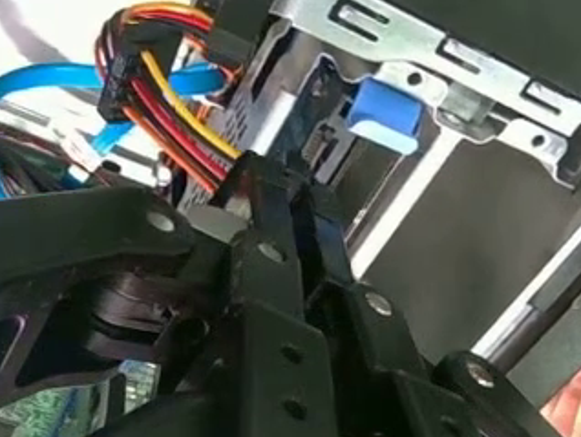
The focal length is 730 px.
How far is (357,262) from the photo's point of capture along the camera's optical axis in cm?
19.6

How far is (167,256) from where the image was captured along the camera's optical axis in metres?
0.10

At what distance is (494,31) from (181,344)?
8.8 centimetres

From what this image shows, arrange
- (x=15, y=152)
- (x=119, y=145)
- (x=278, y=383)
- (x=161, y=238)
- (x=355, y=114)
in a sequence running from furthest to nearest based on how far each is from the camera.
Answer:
1. (x=119, y=145)
2. (x=15, y=152)
3. (x=355, y=114)
4. (x=161, y=238)
5. (x=278, y=383)

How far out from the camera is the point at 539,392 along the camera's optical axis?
0.664ft

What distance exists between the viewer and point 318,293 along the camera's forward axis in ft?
0.42

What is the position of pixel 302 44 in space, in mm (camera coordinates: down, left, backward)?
(-45, -3, -190)

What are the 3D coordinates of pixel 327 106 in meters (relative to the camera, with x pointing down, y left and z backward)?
(-0.027, -0.009, -0.178)

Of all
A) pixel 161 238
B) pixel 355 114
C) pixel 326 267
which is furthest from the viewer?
pixel 355 114

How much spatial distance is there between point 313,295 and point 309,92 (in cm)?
6.7

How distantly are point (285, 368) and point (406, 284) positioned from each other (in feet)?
0.68

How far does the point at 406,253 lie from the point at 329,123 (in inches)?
5.22

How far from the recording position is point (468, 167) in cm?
27.7

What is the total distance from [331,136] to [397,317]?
0.07 meters

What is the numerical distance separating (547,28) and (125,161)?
0.723 feet

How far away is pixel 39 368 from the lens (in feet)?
0.35

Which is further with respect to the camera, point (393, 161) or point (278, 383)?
point (393, 161)

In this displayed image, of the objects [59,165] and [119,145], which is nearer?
[59,165]

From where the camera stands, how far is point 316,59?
0.18m

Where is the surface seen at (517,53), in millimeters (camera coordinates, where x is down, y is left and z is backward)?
(-33, -45, -151)

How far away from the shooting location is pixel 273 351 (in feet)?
0.29

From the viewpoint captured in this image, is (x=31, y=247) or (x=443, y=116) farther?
(x=443, y=116)

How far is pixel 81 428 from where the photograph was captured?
0.36 m
